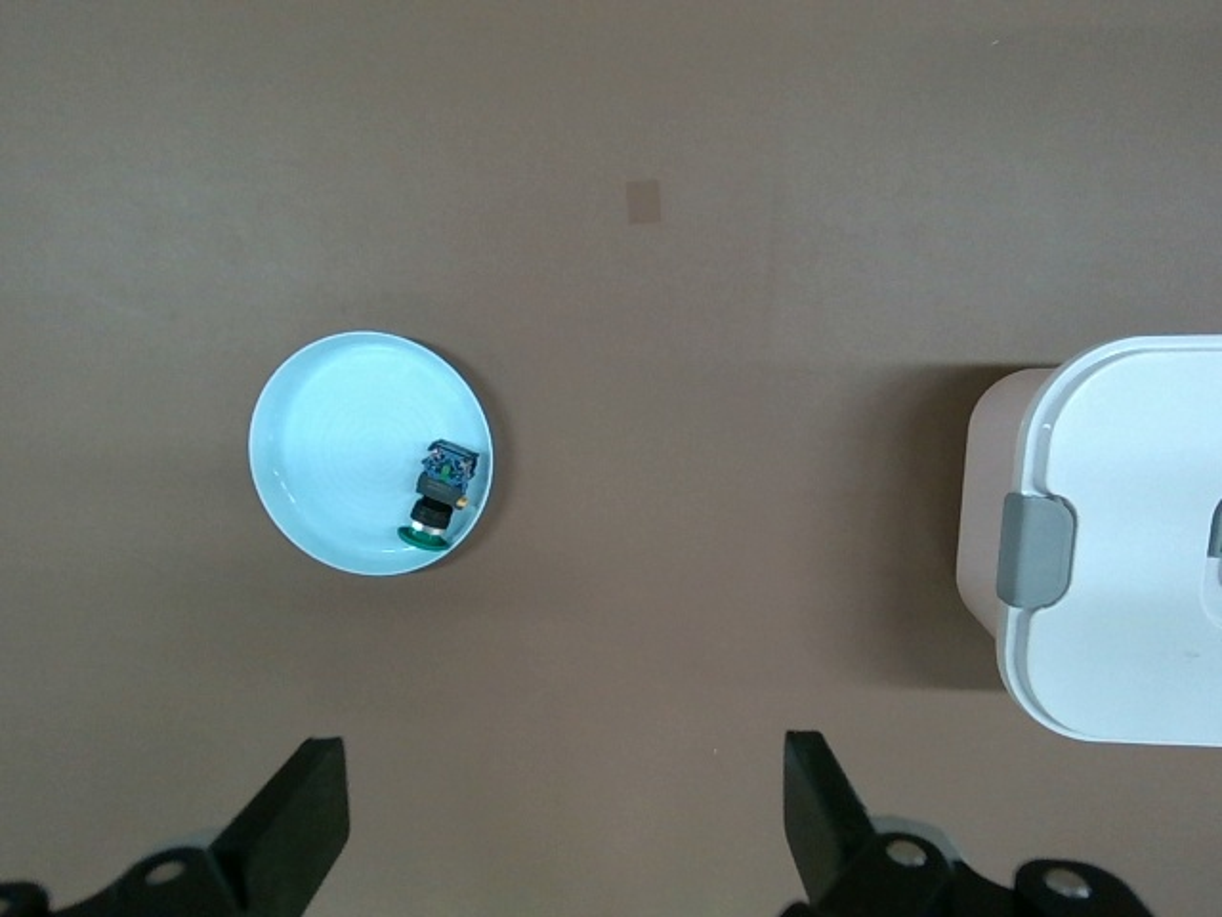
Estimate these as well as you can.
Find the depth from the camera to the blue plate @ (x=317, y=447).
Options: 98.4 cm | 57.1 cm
57.1 cm

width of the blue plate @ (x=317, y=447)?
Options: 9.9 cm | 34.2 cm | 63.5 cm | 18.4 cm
18.4 cm

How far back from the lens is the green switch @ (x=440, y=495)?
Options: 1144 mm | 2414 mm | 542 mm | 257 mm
542 mm

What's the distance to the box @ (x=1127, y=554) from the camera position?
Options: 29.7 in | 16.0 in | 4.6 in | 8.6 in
16.0 in

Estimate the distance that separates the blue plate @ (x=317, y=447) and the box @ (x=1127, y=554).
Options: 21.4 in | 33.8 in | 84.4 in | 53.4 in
21.4 in

